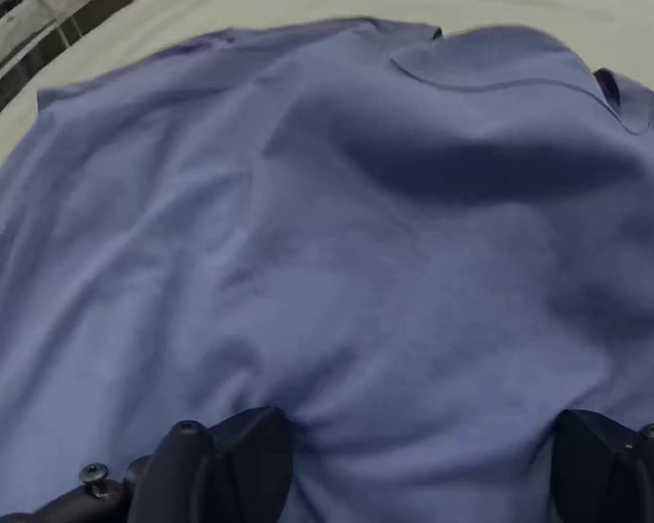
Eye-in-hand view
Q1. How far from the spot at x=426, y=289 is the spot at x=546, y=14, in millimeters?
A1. about 324 mm

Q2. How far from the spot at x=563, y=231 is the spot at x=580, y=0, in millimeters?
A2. about 401 mm

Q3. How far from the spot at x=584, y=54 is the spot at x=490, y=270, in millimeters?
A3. about 222 mm

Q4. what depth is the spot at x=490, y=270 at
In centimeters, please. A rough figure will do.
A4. about 14 cm

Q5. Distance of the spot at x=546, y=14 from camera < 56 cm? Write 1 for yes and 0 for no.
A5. 1

